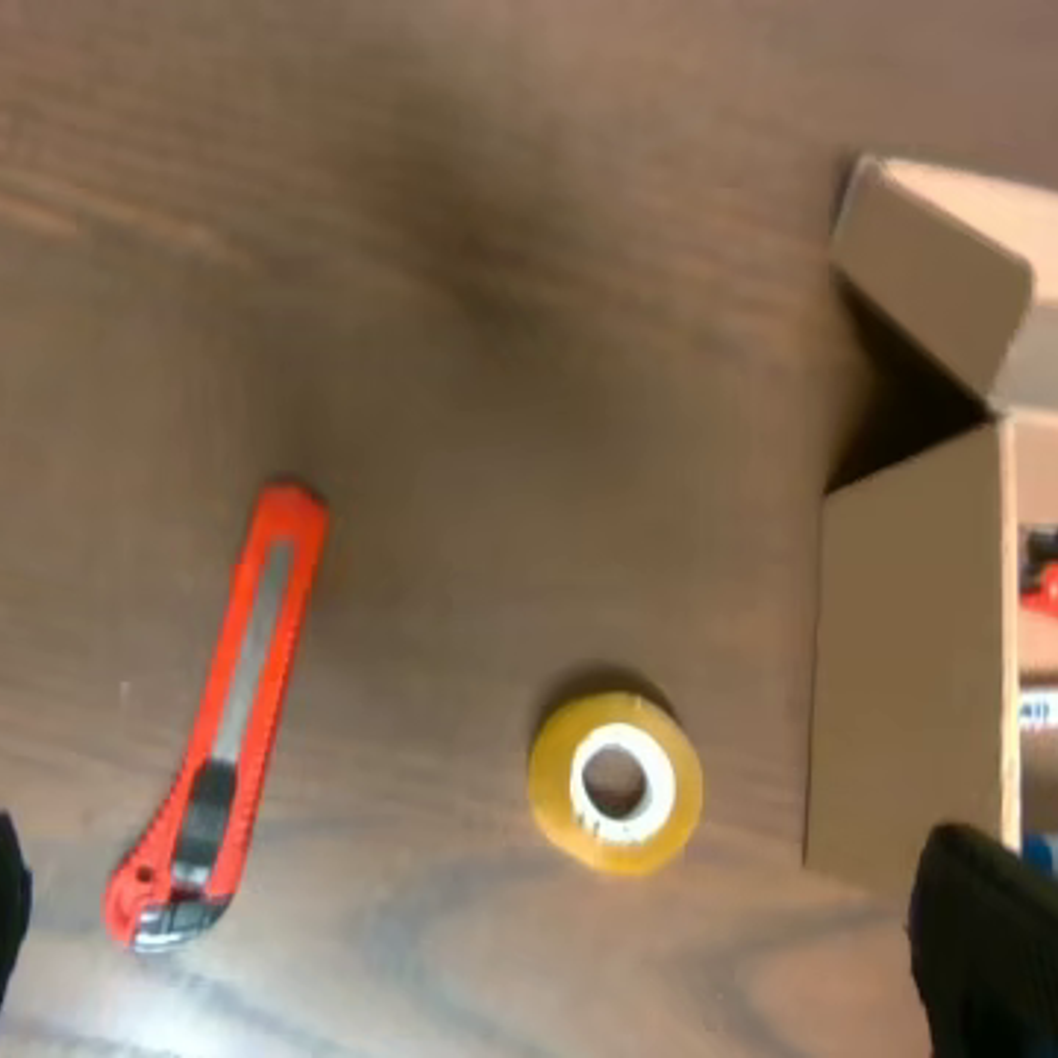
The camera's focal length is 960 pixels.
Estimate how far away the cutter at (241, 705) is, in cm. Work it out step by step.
Actual size: about 15.1 cm
Endpoints: (147, 951), (322, 499)
Apparent size = sqrt((322 - 147)^2 + (951 - 499)^2) = 485 px
Depth = focal length * actual size / apparent size = 960 * 15.1 / 485 = 29.9 cm
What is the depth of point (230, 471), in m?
0.33
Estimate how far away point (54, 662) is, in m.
0.31
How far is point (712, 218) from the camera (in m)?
0.37
